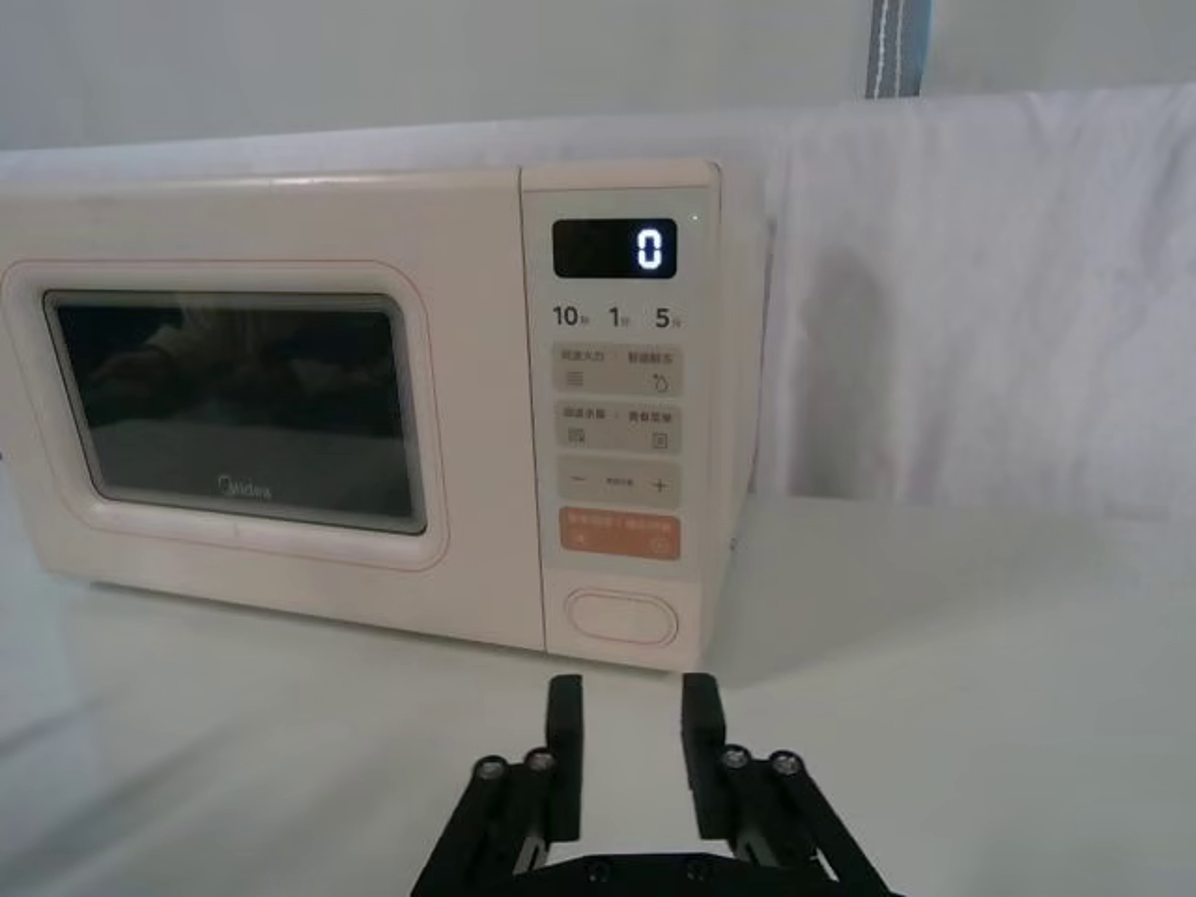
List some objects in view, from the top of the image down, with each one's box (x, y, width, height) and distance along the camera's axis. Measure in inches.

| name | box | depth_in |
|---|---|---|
| blue strap | [865, 0, 68, 99] | 24.1 |
| white cloth curtain | [0, 86, 1196, 434] | 23.1 |
| white microwave oven | [0, 161, 766, 508] | 13.4 |

